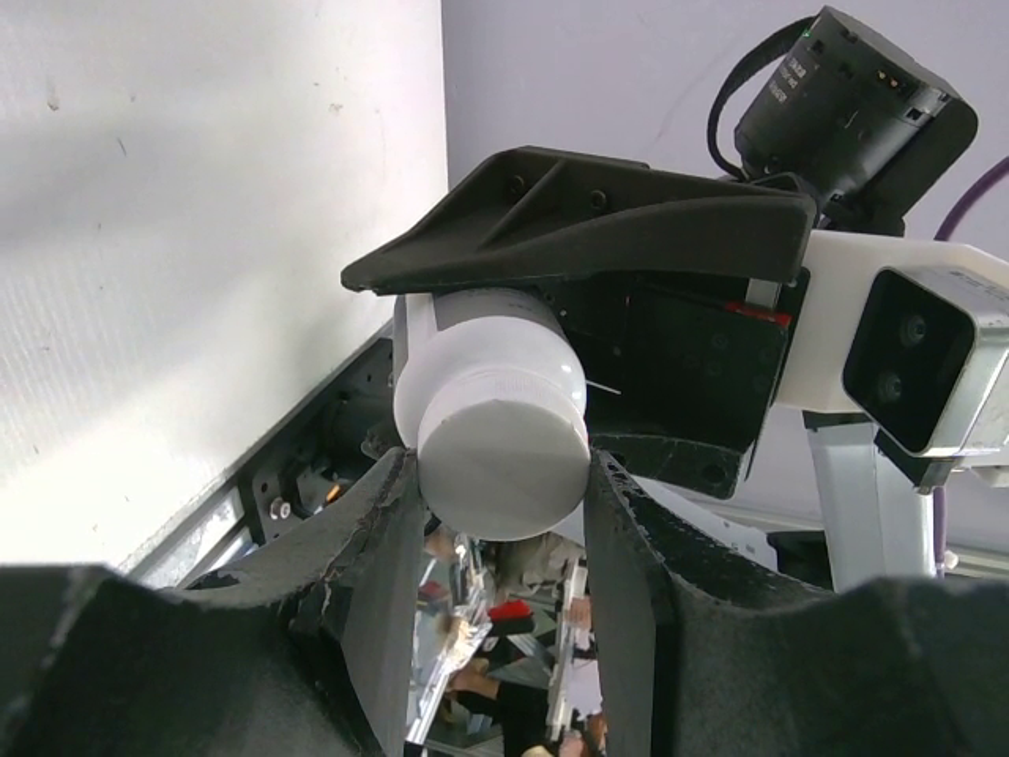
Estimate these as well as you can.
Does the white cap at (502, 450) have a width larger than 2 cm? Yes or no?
Yes.
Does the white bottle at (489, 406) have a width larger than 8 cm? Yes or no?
No.
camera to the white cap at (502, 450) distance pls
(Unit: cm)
Approximately 13.3 cm.
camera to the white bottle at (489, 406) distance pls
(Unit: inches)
Approximately 5.1 in.
